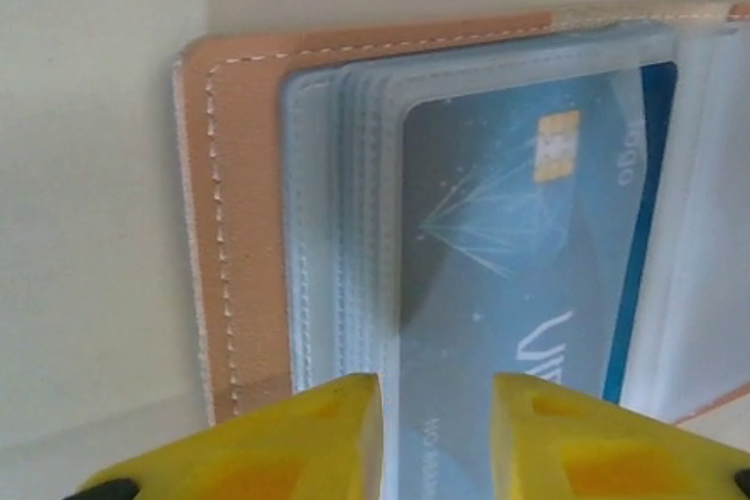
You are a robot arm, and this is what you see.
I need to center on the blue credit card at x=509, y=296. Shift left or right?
right
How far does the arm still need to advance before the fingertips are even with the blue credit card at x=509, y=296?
19 mm
